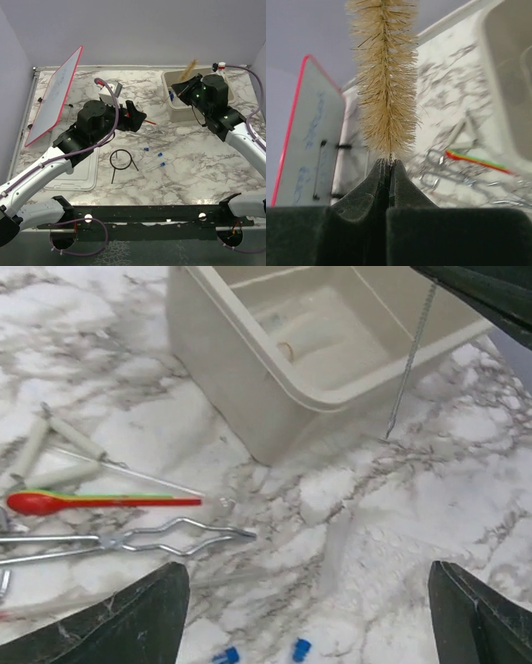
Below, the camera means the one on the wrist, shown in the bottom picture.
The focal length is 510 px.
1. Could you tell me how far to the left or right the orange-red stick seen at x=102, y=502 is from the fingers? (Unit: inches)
7.1 inches left
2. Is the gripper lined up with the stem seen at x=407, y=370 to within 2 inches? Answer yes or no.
No
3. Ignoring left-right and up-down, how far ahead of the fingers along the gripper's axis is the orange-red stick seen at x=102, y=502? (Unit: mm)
188 millimetres
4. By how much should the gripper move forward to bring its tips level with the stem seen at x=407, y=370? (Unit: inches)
10.7 inches
